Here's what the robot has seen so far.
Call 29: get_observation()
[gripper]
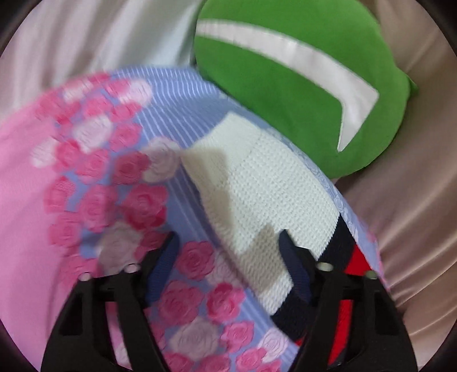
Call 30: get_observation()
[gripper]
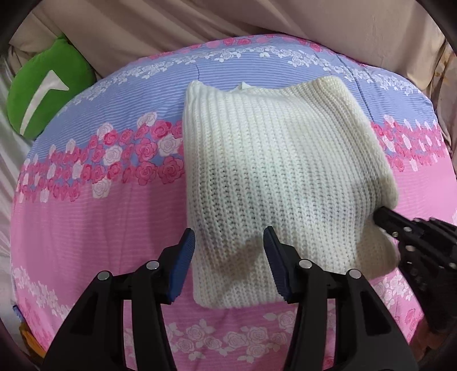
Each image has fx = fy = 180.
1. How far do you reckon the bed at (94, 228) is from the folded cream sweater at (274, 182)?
21.6 cm.
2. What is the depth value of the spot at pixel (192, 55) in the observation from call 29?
18.9 cm.
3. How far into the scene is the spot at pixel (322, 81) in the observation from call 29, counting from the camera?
14.1 cm.
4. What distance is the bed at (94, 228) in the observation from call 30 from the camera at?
17.2 cm.
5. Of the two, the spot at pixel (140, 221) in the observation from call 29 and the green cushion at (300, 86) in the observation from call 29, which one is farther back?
The green cushion at (300, 86) in the observation from call 29.
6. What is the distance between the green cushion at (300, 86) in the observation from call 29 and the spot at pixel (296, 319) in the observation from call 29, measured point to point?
22.1 cm.
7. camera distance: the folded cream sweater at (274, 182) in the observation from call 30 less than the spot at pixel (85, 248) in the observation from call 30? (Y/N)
Y.
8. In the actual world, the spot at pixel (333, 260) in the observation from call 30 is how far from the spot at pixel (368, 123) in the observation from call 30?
14.9 cm.
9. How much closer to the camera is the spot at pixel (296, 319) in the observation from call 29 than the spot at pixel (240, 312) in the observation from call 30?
4.2 cm.
